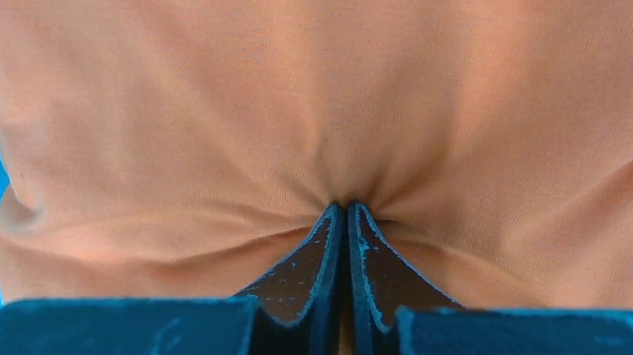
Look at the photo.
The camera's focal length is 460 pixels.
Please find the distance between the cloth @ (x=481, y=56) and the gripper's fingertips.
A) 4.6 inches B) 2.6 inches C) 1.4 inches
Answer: B
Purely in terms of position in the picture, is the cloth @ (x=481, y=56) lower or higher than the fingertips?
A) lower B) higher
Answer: B
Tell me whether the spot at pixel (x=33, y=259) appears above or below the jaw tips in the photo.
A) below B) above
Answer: A
